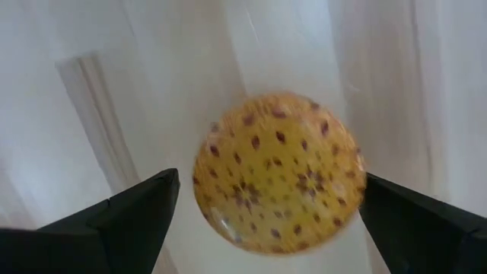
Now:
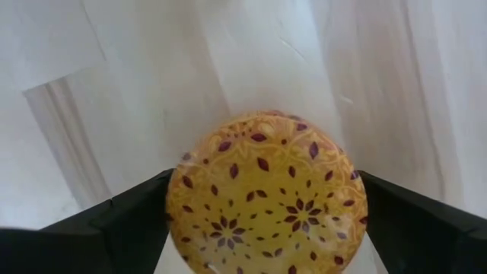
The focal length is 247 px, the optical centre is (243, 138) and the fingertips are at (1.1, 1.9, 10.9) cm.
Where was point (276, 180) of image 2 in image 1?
[291, 150]
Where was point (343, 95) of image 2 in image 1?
[350, 83]
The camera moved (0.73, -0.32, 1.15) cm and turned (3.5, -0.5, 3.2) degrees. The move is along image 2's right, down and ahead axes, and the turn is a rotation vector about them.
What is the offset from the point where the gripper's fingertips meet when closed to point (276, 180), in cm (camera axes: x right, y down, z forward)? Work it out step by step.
Same point in image 1: (291, 150)
Lens distortion: small
Corrected for the turn = (291, 150) rotated by (-3.5, 0.5, -3.2) degrees = (294, 162)
Parallax in x = 294 − 276 = 18 px
Pixels from centre = 294 − 243 = 51 px
Depth = (focal length × move right − pixels from centre × move ahead) ÷ parallax = (247 × 0.73 − 51 × 1.15) ÷ 18 = (180.31 − 58.65) ÷ 18 = 121.66 ÷ 18 = 6.8 cm
Right of the camera = (x − centre x) × depth ÷ focal length = (276 − 243) × 6.8 ÷ 247 = 0.9 cm
Down from the camera = (y − centre y) × depth ÷ focal length = (180 − 138) × 6.8 ÷ 247 = 1.2 cm
Offset = (right, down, depth) − fingertips = (0.9, 1.2, 6.8) − (1.1, 1.9, 10.9) = (-0.2, -0.7, -4.1) cm
Between the fingers? no
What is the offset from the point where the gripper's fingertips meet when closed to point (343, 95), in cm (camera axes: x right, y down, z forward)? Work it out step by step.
Same point in image 1: (350, 83)
Lens distortion: small
Corrected for the turn = (350, 83) rotated by (-3.5, 0.5, -3.2) degrees = (348, 93)
Parallax in x = 348 − 343 = 5 px, too small to triangulate
Depth by eye ≈ 10.4 cm
Right of the camera = (x − centre x) × depth ÷ focal length = (343 − 243) × 10.4 ÷ 247 = 4.2 cm
Down from the camera = (y − centre y) × depth ÷ focal length = (95 − 138) × 10.4 ÷ 247 = -1.8 cm
Offset = (right, down, depth) − fingertips = (4.2, -1.8, 10.4) − (1.1, 1.9, 10.9) = (3.1, -3.7, -0.5) cm
Between the fingers? no
